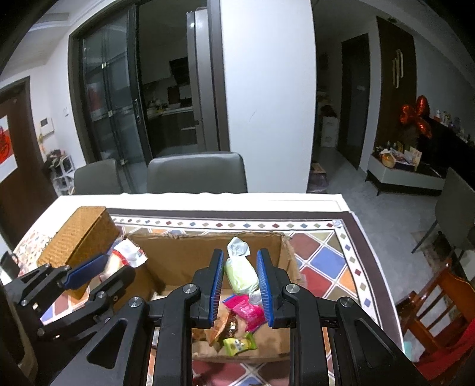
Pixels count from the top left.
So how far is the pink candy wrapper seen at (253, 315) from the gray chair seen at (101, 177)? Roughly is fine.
35 inches
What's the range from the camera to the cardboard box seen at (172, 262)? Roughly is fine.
10 inches
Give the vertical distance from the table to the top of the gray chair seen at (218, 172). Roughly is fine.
4 inches
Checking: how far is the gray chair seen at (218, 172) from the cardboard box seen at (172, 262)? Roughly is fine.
15 inches
